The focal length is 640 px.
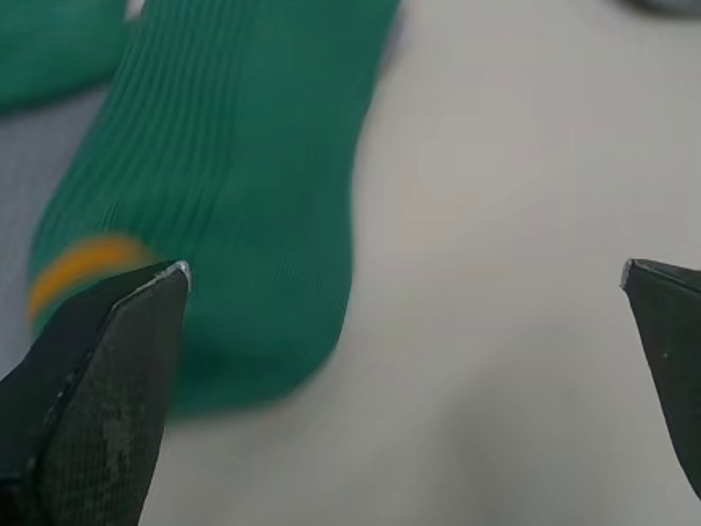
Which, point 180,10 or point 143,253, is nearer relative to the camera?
point 143,253

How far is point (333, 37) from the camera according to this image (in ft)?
0.652

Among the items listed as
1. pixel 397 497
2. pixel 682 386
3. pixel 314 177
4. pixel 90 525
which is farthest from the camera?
pixel 314 177

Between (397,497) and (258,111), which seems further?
(258,111)

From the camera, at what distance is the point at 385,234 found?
17.9cm

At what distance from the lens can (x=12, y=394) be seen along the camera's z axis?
6.4cm

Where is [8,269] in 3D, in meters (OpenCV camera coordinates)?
(-0.081, 0.001, 0.151)

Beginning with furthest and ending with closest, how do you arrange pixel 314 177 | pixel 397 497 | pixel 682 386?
pixel 314 177, pixel 397 497, pixel 682 386

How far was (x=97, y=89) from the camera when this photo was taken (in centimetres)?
18.9

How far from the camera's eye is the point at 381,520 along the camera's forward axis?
0.131 metres

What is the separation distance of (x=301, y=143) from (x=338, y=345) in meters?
0.059

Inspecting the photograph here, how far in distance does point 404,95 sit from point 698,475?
0.161m

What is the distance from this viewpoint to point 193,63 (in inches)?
7.27

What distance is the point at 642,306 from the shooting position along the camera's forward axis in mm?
98

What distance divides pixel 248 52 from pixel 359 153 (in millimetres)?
47

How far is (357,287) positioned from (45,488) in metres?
0.114

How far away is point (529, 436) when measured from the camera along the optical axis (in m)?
0.139

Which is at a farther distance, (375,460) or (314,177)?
(314,177)

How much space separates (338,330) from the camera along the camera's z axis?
15.3cm

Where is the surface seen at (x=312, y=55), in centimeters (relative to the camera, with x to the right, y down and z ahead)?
(-1.2, -6.5, 19.4)

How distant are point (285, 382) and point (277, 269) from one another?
1.16 inches

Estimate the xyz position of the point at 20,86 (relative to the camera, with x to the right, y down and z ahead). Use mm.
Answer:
(-96, -51, 181)

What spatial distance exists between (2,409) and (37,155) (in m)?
0.128
